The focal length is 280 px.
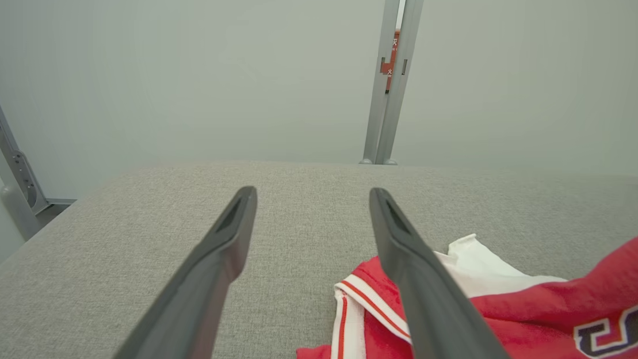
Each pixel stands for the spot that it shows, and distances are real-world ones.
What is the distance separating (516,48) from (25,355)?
927mm

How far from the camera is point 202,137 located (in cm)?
72.9

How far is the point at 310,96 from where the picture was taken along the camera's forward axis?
69.5 centimetres

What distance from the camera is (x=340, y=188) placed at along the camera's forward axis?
0.38 meters

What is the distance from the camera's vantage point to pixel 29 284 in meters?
0.23

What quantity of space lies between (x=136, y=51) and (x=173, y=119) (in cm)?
17.2

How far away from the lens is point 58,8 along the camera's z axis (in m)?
0.56

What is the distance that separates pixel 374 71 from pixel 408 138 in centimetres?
20.4

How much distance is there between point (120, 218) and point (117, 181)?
0.12m

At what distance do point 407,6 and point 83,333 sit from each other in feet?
2.44

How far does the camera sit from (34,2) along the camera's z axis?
1.800 feet

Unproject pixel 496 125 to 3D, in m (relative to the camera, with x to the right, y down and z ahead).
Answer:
(0.463, -0.142, 0.753)

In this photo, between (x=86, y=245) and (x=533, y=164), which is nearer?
(x=86, y=245)

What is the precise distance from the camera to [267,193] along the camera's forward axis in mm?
359

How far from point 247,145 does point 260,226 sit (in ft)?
1.61

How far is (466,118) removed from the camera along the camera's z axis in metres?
0.74

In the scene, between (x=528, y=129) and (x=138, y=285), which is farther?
(x=528, y=129)

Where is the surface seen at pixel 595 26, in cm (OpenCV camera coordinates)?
(63.5, -35.1, 64.4)

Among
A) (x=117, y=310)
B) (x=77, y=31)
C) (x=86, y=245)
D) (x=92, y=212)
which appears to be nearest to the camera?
(x=117, y=310)

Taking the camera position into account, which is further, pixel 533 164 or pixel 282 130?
pixel 533 164

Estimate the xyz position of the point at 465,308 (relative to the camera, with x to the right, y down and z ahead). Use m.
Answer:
(0.033, 0.029, 0.064)

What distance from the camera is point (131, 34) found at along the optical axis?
600mm

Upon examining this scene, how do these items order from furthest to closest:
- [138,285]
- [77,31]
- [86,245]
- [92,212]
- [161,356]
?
[77,31] → [92,212] → [86,245] → [138,285] → [161,356]
